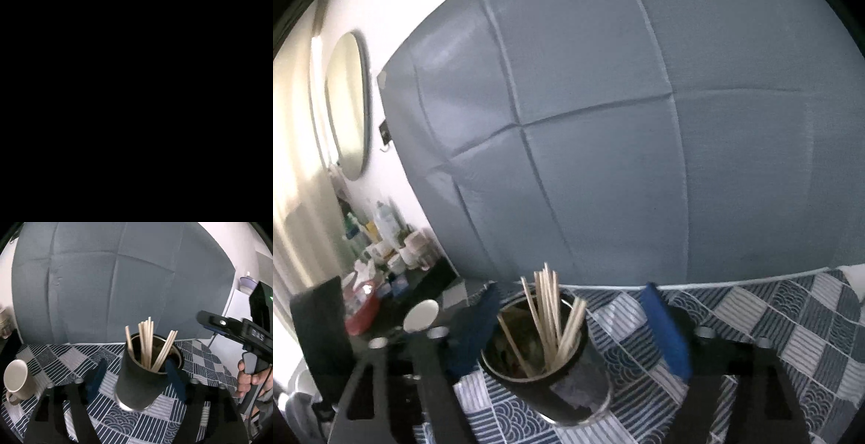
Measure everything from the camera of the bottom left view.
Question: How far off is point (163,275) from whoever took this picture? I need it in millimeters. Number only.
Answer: 305

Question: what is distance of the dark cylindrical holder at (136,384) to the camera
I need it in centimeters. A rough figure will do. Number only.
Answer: 15

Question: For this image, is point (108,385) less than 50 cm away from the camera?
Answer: Yep

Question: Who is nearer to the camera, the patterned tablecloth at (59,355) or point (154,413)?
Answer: point (154,413)

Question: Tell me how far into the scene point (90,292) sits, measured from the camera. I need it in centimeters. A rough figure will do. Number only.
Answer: 27

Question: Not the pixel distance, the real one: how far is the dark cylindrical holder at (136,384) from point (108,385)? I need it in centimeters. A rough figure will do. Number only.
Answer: 14

